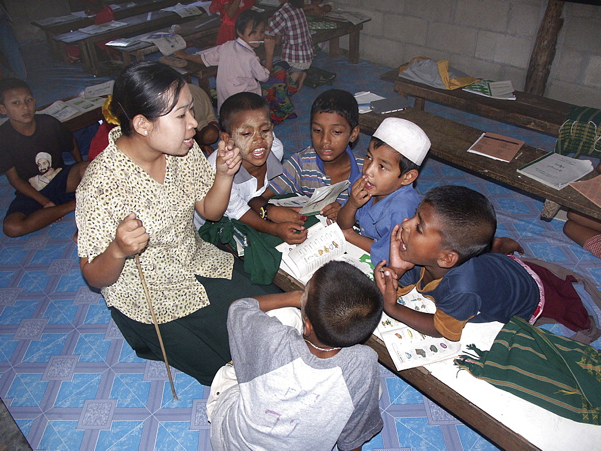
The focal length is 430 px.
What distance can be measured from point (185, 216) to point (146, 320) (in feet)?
1.85

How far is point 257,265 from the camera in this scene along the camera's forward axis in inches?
86.8

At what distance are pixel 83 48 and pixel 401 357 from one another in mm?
6577

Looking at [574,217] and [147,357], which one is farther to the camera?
[574,217]

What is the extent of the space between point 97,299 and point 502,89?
4032 mm

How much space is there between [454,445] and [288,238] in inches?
52.3

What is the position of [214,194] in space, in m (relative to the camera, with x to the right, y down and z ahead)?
(-0.43, -0.15, 2.12)

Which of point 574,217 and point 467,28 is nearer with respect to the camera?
point 574,217

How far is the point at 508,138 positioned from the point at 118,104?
2976mm

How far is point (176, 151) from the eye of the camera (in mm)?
1835

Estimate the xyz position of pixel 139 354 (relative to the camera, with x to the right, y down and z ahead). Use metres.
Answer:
(-0.96, 0.77, 2.53)

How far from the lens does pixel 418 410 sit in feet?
7.52

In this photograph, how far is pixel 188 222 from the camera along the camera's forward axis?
211 centimetres

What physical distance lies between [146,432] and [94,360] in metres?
0.64

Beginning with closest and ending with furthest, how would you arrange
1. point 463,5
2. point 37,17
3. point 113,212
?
point 113,212 < point 463,5 < point 37,17

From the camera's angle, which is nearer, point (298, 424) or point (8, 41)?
point (298, 424)

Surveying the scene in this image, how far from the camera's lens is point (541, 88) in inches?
200

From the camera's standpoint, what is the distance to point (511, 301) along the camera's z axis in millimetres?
1849

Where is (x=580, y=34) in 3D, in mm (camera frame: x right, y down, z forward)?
(3046, -2077, 4648)

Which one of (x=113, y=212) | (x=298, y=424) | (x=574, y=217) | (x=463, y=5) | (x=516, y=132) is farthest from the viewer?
(x=463, y=5)

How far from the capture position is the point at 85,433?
2229 millimetres

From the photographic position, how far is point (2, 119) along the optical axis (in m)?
4.51

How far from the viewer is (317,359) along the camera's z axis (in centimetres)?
142
